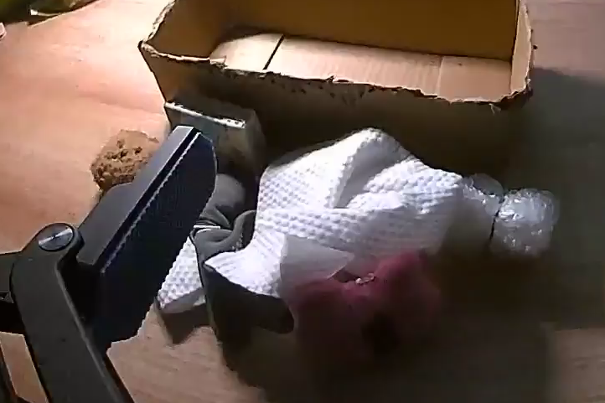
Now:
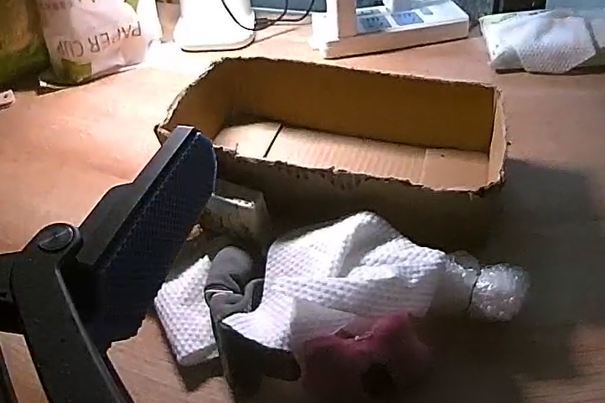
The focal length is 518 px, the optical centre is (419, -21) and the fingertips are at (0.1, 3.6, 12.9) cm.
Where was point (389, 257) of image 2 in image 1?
[397, 182]
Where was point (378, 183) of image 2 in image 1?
[385, 93]
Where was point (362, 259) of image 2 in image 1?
[365, 185]
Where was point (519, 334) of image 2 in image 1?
[547, 274]
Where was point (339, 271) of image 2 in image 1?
[338, 201]
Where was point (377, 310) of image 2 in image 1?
[380, 248]
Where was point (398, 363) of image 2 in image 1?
[404, 313]
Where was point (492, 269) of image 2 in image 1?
[517, 195]
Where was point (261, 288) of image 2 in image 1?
[253, 222]
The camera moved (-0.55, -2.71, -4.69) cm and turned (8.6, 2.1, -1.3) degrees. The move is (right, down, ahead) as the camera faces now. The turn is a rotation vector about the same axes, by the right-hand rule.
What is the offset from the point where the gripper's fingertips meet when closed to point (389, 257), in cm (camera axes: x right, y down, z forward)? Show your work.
In image 1: (397, 182)
Lens distortion: too large to triangulate
Depth ≈ 28.3 cm
Right of the camera ≈ -1.8 cm
Down from the camera ≈ 16.9 cm
Offset = (right, down, depth) − fingertips = (-1.8, 16.9, 28.3) − (0.1, 3.6, 12.9) = (-1.9, 13.3, 15.4) cm
Would closing now pinch that exact spot? no
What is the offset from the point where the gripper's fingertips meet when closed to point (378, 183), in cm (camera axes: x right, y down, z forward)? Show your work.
In image 1: (385, 93)
Lens distortion: too large to triangulate
Depth ≈ 32.5 cm
Right of the camera ≈ -2.7 cm
Down from the camera ≈ 13.5 cm
Offset = (right, down, depth) − fingertips = (-2.7, 13.5, 32.5) − (0.1, 3.6, 12.9) = (-2.8, 9.9, 19.6) cm
Would closing now pinch that exact spot? no
